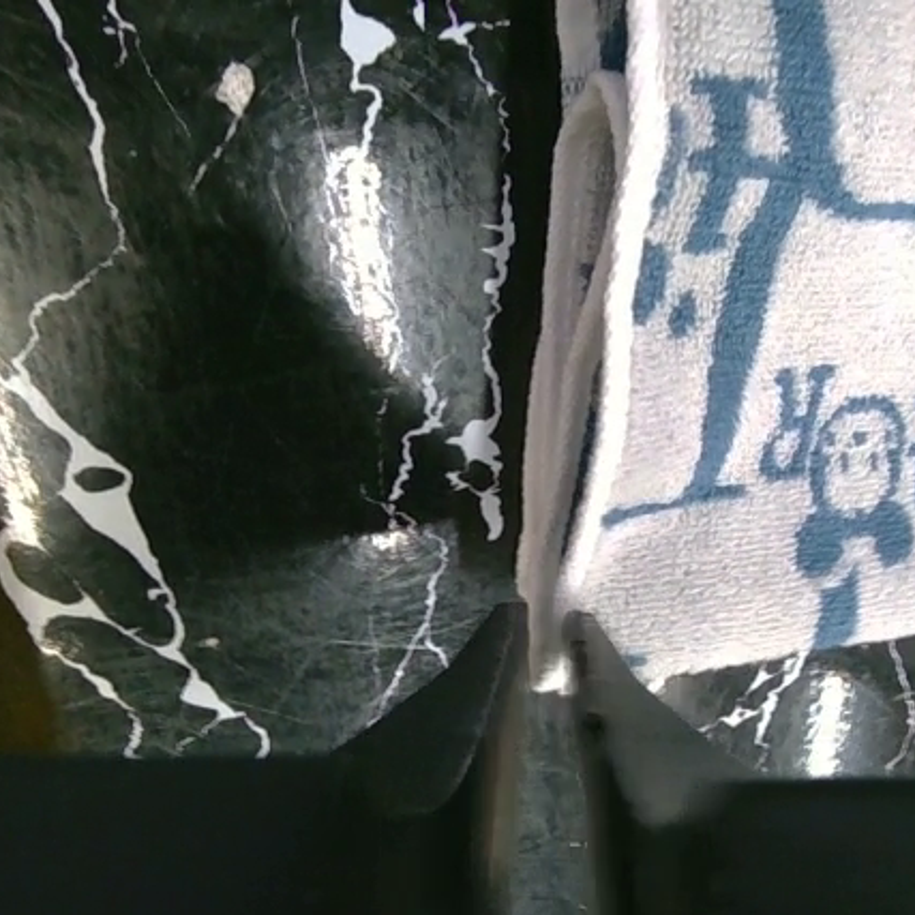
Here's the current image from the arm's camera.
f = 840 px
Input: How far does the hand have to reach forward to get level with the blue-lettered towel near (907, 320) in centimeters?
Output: For the fingertips to be even with the blue-lettered towel near (907, 320), the arm must advance 5.2cm.
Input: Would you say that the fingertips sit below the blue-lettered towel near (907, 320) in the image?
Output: Yes.
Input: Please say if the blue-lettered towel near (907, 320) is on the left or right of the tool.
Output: The side of the gripper that the blue-lettered towel near (907, 320) is on is the right.
